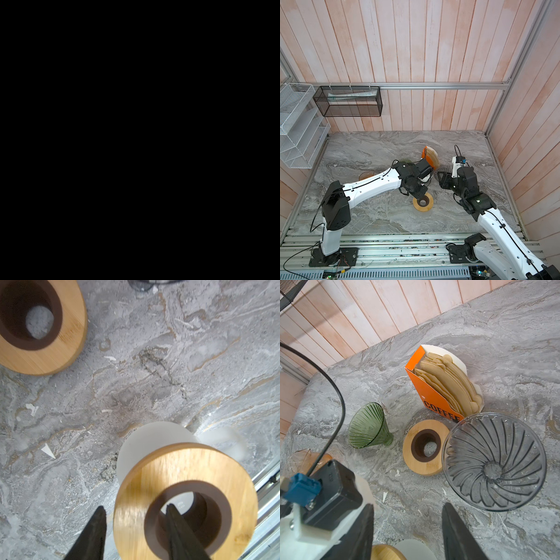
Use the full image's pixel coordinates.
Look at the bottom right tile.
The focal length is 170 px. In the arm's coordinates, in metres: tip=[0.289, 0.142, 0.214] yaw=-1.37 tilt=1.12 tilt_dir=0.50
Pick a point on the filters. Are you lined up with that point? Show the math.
Filters: at (446, 383)
Where the gripper would land if it went straight down: (476, 522)
Error right in the picture ≈ 0.007 m, ignoring height (the point only appears left of the landing spot because of the viewpoint)
Error up in the picture ≈ 0.189 m
Picture right, in the arm's axes = (cos(yaw), sin(yaw)) = (cos(-1.37), sin(-1.37)) = (0.199, -0.980)
Picture up, in the arm's axes = (-sin(yaw), cos(yaw)) = (0.980, 0.199)
Move = error right * picture right + error up * picture up = 0.007 * (0.199, -0.980) + 0.189 * (0.980, 0.199) = (0.187, 0.031) m
New position = tip + move = (0.289, 0.142) + (0.187, 0.031) = (0.476, 0.173) m
Distance to move = sqrt(0.187^2 + 0.031^2) = 0.190 m
Lined up (within 0.02 m)? 0.190 >= 0.02, so no
